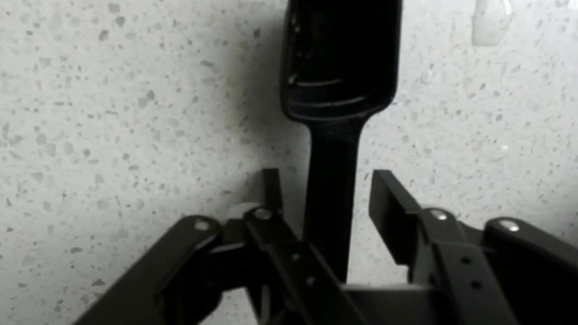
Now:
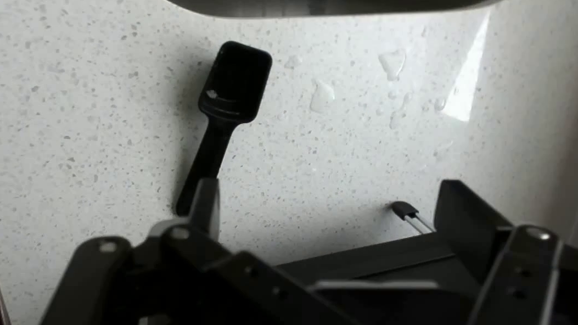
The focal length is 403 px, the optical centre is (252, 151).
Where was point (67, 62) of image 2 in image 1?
[20, 120]
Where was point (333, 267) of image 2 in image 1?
out of view
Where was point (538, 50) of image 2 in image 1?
out of view
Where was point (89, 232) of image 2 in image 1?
out of view
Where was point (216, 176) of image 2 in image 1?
[351, 220]
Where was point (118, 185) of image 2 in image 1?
hidden
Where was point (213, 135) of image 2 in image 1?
[331, 156]
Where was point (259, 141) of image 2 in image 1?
[401, 134]
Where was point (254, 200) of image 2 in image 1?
hidden
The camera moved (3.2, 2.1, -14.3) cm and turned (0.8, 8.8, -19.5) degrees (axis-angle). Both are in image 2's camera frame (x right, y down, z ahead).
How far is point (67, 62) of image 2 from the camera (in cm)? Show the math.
Same point in image 1: (20, 120)
Lens distortion: small
Without the rotation = (20, 120) rotated by (-0.8, -8.8, 19.5) degrees = (-43, 28)
Disparity in x = -43 - 67 = -110 px
Pixels from centre = -43 - 252 = -295 px
Depth = (focal length * move right - pixels from centre * move ahead) / disparity = (403 * 3.2 - (-295) * (-14.3)) / (-110) = (1289.6 - 4218.5) / (-110) = -2928.9 / (-110) = 26.6 cm
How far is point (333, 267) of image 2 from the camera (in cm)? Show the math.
Same point in image 1: out of view, so can't triangulate
Estimated depth: about 30.7 cm
